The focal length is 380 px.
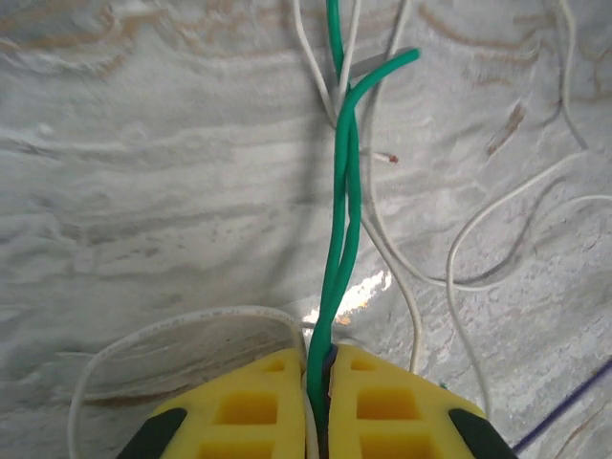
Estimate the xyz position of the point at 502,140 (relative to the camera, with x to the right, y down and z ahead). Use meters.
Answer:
(0.065, -0.030, 0.125)

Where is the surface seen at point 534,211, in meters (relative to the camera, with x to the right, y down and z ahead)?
(0.080, -0.007, 0.134)

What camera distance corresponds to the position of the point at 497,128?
4.89 inches

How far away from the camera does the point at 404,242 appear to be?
112 mm

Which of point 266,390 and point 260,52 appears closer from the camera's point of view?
point 266,390

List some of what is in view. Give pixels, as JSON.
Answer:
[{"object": "green strand", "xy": [342, 220]}]

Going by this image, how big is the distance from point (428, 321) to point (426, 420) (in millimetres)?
61

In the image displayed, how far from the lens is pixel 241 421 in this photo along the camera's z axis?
71 millimetres

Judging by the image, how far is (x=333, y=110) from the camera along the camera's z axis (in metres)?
0.099

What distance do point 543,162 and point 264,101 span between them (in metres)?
0.105

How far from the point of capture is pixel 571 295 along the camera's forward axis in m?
0.146

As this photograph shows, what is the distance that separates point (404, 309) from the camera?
0.376ft

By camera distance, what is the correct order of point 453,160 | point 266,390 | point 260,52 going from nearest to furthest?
point 266,390 → point 260,52 → point 453,160

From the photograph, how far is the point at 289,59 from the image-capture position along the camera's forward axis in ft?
0.309

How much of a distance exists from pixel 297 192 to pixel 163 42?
0.046 metres

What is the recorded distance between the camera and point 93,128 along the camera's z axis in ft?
0.257

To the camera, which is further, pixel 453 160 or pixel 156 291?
pixel 453 160

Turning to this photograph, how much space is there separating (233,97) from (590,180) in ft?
0.462
